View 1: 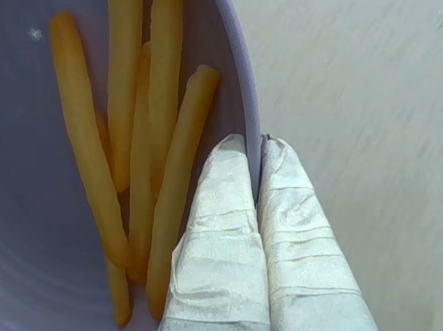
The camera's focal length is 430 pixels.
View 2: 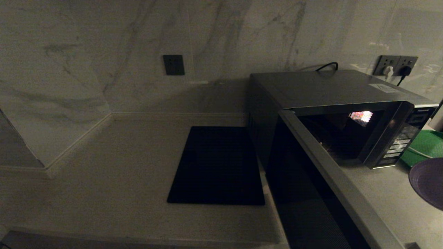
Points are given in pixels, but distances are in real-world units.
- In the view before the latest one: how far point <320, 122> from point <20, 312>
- Roughly 191 mm.
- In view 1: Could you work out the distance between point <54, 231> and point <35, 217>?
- Roughly 12 mm.
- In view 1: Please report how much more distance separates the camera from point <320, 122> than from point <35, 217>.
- Roughly 68 mm.
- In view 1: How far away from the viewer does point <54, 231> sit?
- Roughly 196 mm.
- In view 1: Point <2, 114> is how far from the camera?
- Roughly 195 mm.
